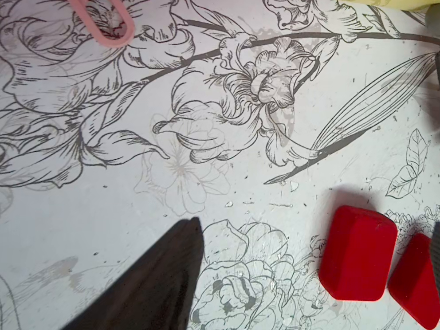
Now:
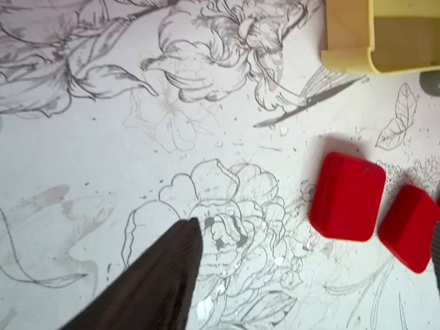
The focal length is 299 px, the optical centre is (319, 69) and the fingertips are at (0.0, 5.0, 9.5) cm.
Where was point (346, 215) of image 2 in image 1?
[356, 269]
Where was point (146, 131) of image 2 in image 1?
[156, 195]
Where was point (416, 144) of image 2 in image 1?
[427, 191]
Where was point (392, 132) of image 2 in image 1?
[403, 180]
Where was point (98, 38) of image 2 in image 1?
[111, 104]
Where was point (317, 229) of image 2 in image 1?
[327, 286]
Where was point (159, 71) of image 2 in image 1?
[170, 133]
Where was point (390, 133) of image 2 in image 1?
[401, 181]
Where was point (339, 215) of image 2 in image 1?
[350, 270]
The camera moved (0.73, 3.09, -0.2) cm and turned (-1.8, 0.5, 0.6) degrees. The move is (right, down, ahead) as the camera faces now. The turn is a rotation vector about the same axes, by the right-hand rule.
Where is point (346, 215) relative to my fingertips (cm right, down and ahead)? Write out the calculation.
Same point in image 1: (356, 269)
Lens distortion: small, but non-square pixels can throw off triangulation
Depth by eye ≈ 22.8 cm
Right of the camera ≈ 2.0 cm
Down from the camera ≈ 10.5 cm
From the fingertips = (right, down, depth) − fingertips = (2.0, 10.5, 22.8) − (0.0, 5.0, 9.5) = (2.0, 5.5, 13.3) cm
Would closing now pinch that exact spot? no
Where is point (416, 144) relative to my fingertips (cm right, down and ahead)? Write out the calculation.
Same point in image 1: (427, 191)
Lens distortion: small, but non-square pixels can throw off triangulation
Depth by eye ≈ 29.9 cm
Right of the camera ≈ 9.7 cm
Down from the camera ≈ 7.1 cm
From the fingertips = (right, down, depth) − fingertips = (9.7, 7.1, 29.9) − (0.0, 5.0, 9.5) = (9.7, 2.1, 20.4) cm
Would closing now pinch that exact spot? no
